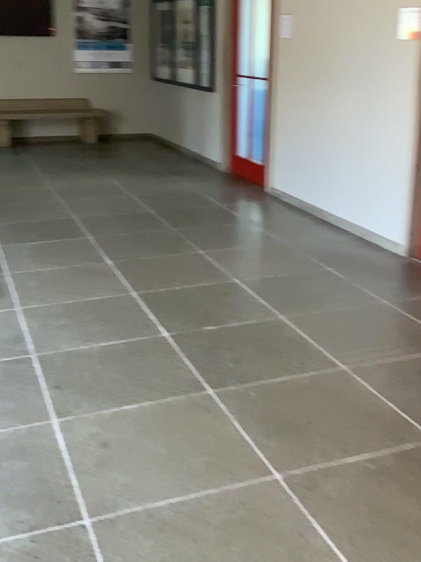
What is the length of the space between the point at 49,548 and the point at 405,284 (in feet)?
9.79

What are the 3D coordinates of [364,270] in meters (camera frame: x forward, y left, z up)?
(4.83, -1.02, 0.07)

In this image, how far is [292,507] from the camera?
2.50 m

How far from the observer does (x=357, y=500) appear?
2.54m

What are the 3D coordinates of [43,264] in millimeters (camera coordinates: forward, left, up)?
(4892, 1123, 115)

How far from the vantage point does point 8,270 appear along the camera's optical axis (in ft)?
15.6

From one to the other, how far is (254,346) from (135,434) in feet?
3.31

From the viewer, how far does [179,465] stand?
8.93 feet

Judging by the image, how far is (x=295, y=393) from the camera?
3.26m

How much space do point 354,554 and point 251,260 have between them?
2887 millimetres

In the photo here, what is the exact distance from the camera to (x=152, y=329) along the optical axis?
3.93 meters

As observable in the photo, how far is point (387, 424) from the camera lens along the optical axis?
3014mm

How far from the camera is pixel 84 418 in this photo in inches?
119

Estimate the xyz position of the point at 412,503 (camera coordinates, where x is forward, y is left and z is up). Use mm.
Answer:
(2520, -680, -747)

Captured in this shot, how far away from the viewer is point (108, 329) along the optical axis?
3.92m
